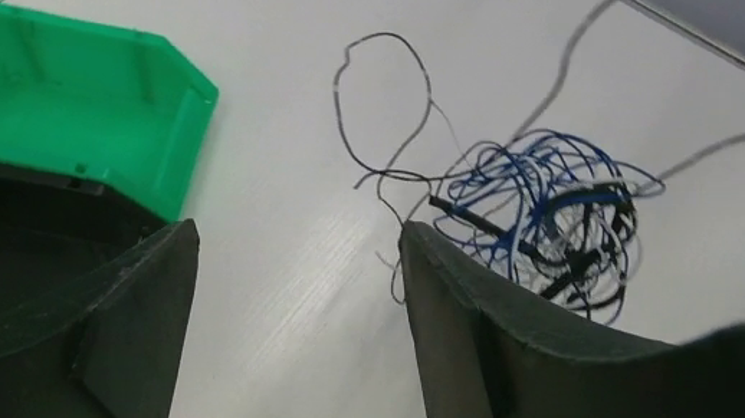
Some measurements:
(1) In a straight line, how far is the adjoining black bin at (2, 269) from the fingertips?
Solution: 314 millimeters
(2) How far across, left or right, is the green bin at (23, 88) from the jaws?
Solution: left 230 millimeters
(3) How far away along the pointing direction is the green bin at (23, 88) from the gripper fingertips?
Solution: 250 millimeters
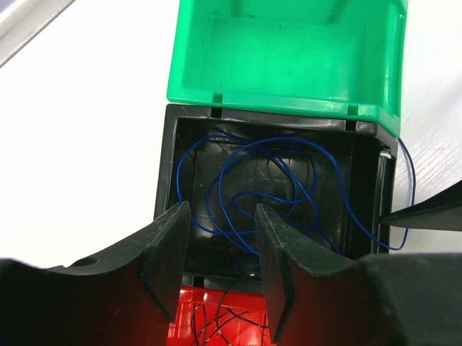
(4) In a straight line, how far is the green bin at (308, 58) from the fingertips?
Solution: 188 millimeters
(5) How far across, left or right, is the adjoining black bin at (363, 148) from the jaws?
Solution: right 110 millimeters
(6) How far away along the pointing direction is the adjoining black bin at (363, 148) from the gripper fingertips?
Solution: 77 millimeters
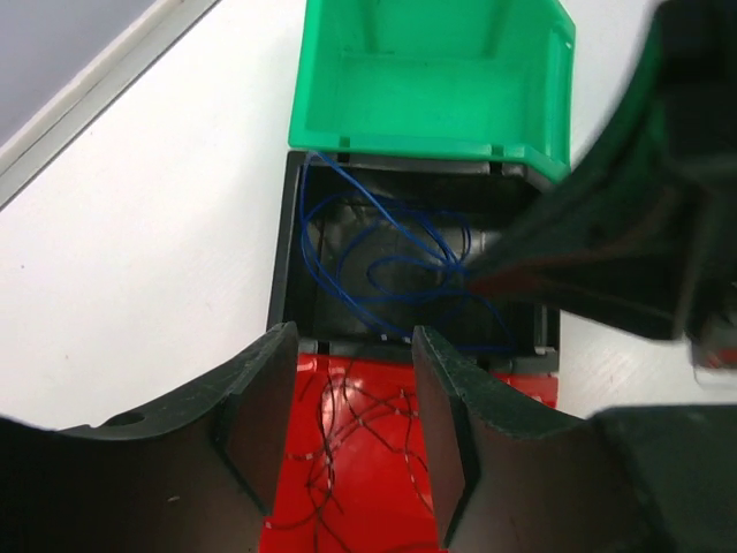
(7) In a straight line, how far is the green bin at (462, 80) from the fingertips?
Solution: 271 millimeters
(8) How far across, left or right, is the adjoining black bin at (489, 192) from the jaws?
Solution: right 82 millimeters
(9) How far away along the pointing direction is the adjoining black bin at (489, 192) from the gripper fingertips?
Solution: 145 millimeters
